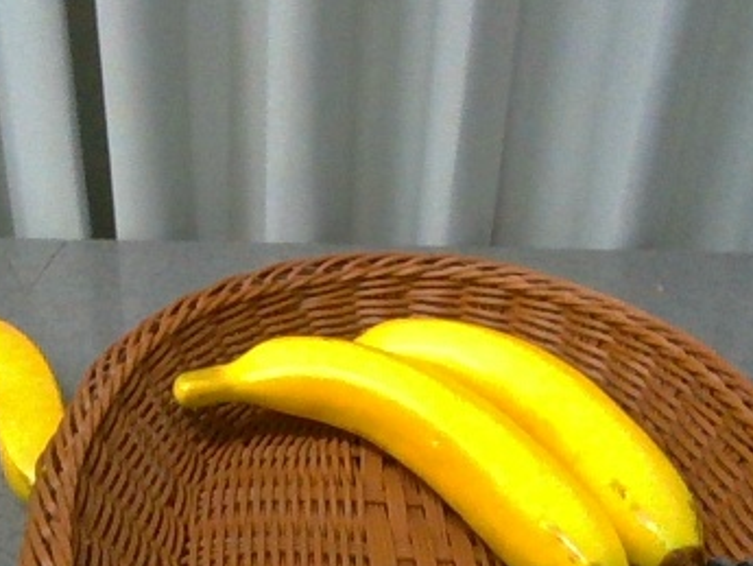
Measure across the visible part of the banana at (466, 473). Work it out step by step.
Actual size ~ 16.9 cm
Endpoints: (242, 355), (624, 557)
Size in the image = sqrt((624 - 242)**2 + (557 - 355)**2) = 432 px
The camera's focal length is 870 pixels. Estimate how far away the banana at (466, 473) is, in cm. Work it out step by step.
Distance from the camera = focal length * actual size / size in the image = 870 * 16.9 / 432 = 34.0 cm
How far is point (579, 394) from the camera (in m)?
0.35
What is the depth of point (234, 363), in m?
0.37
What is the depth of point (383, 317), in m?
0.43
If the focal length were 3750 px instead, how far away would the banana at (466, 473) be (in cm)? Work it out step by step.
Distance from the camera = focal length * actual size / size in the image = 3750 * 16.9 / 432 = 146.7 cm
